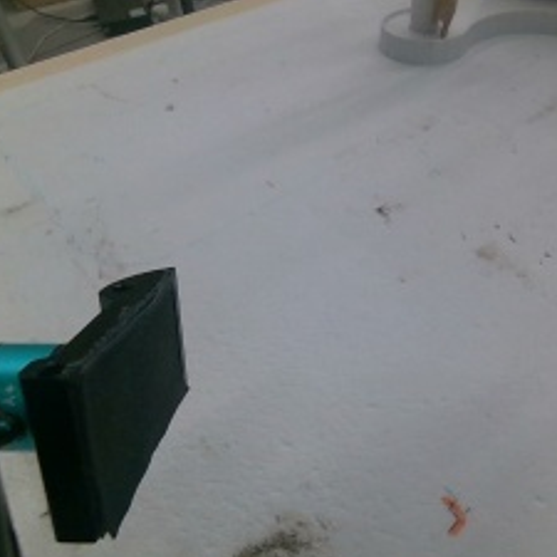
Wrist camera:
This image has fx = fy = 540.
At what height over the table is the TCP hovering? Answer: about 6.9 centimeters
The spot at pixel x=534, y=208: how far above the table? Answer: about 0.0 centimeters
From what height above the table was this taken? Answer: about 15.9 centimeters
